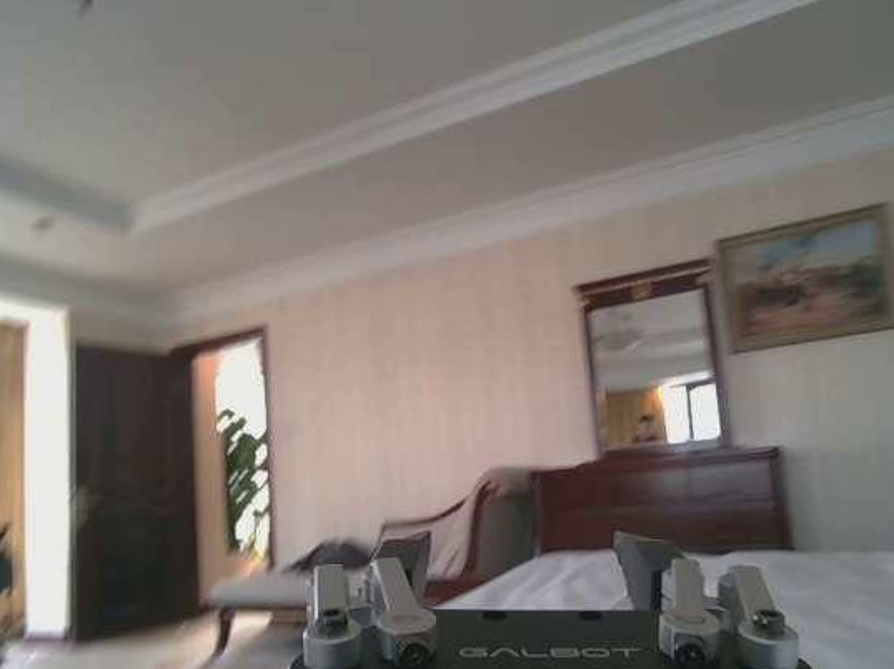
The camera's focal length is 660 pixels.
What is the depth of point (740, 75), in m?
2.85
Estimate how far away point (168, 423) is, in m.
4.90
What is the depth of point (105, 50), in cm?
248.0
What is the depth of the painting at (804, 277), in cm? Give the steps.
Physical size ~ 60.8 cm
Edges: (796, 223), (815, 339)
Size in pixels = sqrt((815 - 796)**2 + (339 - 223)**2) = 118 px
Distance from the camera = focal length * physical size / size in pixels = 660 * 60.8 / 118 = 340.1 cm
